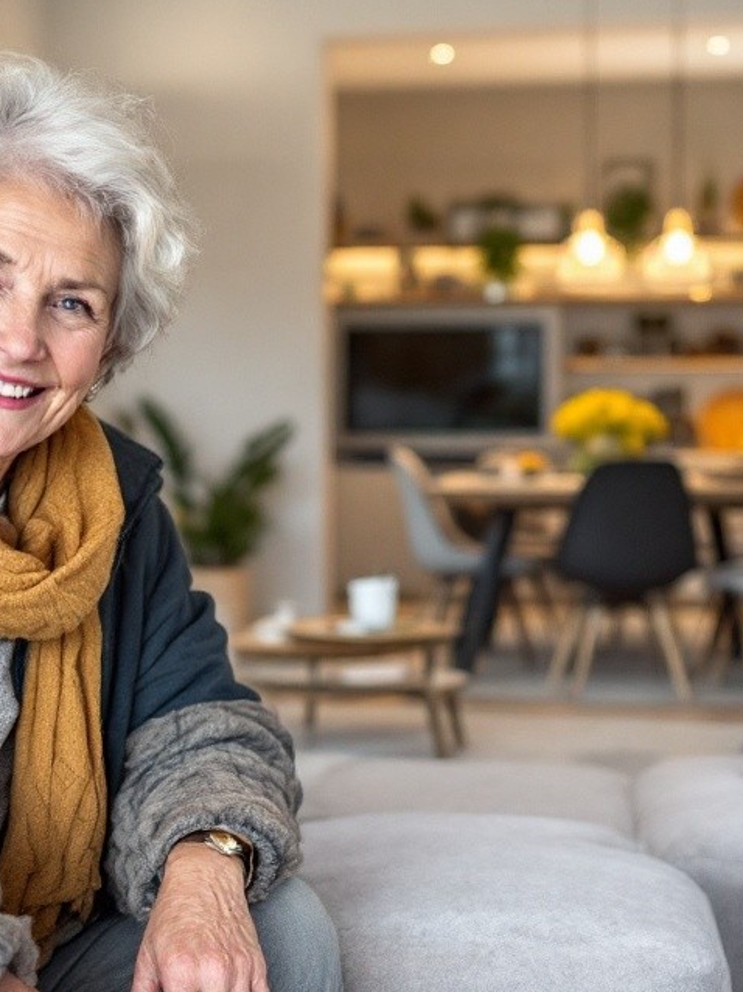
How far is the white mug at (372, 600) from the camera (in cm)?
461.3
